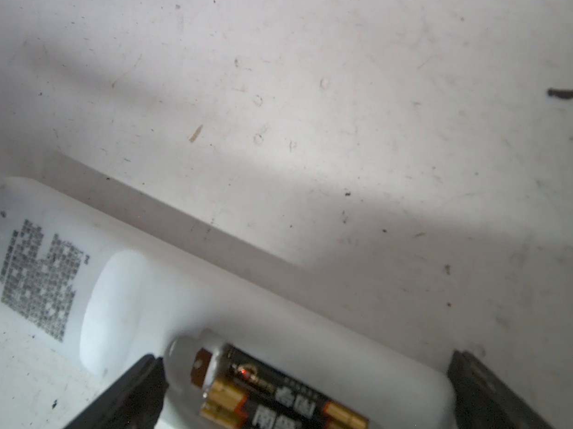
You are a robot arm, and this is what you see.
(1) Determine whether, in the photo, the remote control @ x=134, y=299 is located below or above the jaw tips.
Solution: The remote control @ x=134, y=299 appears above the jaw tips in the photo.
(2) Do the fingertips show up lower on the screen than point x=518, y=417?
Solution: No.
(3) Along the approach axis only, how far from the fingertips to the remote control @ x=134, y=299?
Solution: To be level with the remote control @ x=134, y=299, the gripper must still advance 20 millimeters.
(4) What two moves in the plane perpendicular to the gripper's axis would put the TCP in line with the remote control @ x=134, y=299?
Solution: The gripper is lined up with the remote control @ x=134, y=299 once it moves 59 millimeters to the left and 8 millimeters up.
